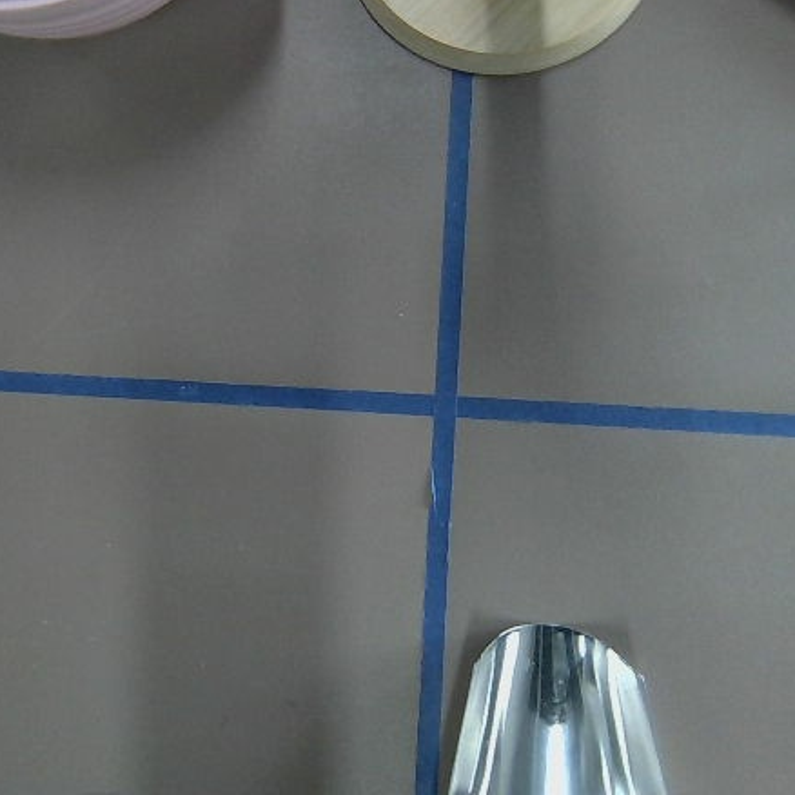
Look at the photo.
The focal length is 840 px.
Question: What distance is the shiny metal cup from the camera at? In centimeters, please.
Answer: 36.6 centimetres

